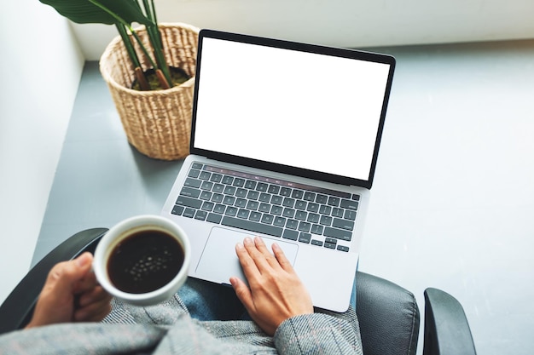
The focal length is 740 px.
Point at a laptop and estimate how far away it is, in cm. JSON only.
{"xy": [282, 157], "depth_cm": 115.7}
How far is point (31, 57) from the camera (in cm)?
143.1
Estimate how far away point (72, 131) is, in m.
1.640
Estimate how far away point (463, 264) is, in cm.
141.2
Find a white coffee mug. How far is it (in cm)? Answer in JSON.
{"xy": [142, 253], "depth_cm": 88.1}
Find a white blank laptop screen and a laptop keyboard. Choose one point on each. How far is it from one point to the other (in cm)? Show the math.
White blank laptop screen: at (290, 107), depth ~ 112.9 cm
Laptop keyboard: at (269, 207), depth ~ 113.5 cm
Difference across the image ~ 15.5 cm
Depth difference = 113.5 - 112.9 = 0.6 cm
Straight-line distance = sqrt(difference across the image**2 + depth difference**2) = sqrt(15.5**2 + 0.6**2) = 15.5 cm
